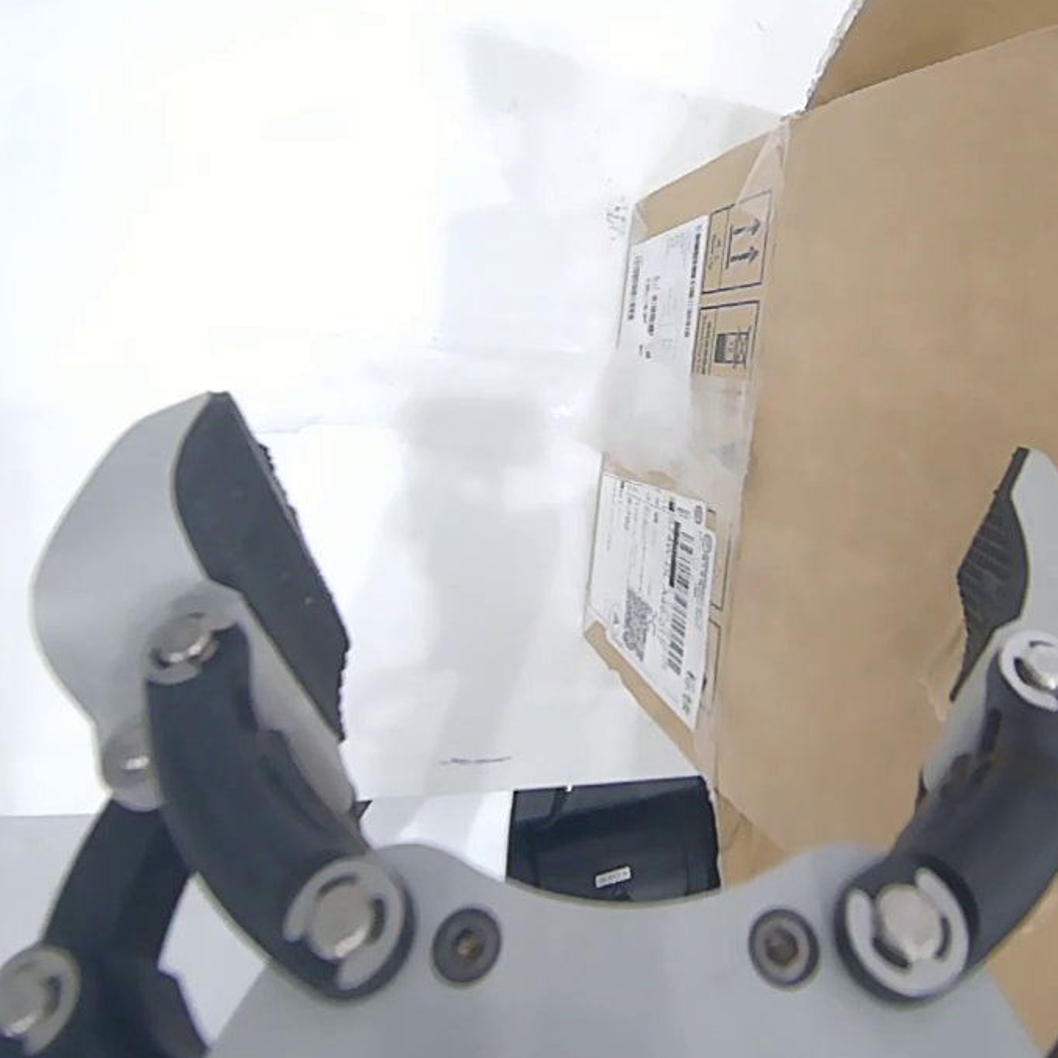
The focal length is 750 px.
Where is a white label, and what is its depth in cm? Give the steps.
Position in the image: (663, 278)
Edges: (652, 359), (671, 230)
Apparent span = √((671 - 652)² + (359 - 230)²) = 130 px
Actual span ≈ 6.0 cm
Distance from the camera = focal length × actual span / apparent span = 750 × 6.0 / 130 = 34.6 cm
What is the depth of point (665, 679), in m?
0.300
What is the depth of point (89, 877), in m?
0.072
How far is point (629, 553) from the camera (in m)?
0.349
